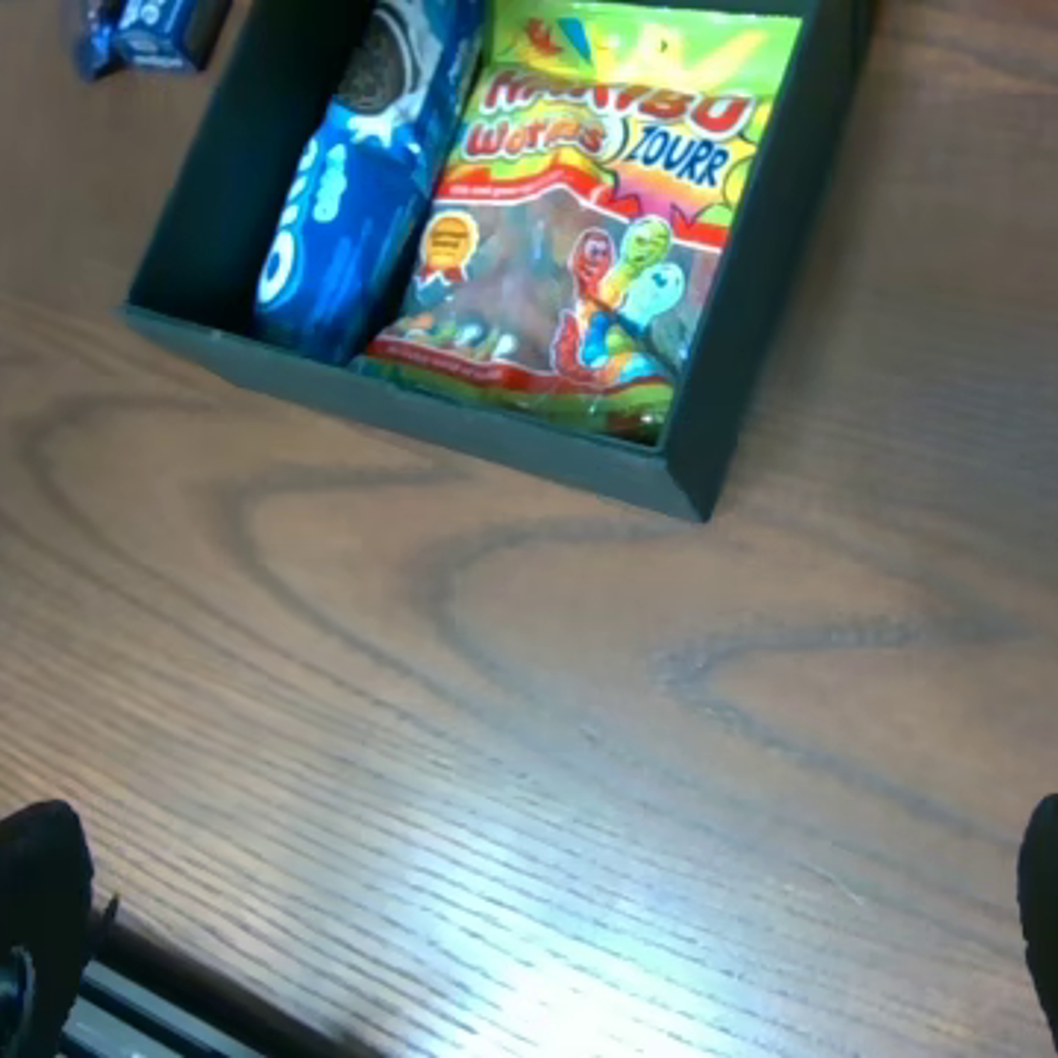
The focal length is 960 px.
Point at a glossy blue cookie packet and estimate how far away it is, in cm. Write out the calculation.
Pixel: (377, 148)
Edge pixels: (307, 145), (430, 192)
Size in pixels = sqrt((430 - 307)^2 + (192 - 145)^2) = 132 px
True size ≈ 4.9 cm
Depth = focal length * true size / size in pixels = 960 * 4.9 / 132 = 35.6 cm
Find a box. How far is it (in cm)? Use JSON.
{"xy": [192, 289], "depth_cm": 33.9}
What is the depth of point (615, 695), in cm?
32.4
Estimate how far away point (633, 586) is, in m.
0.330
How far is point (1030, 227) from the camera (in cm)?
31.6
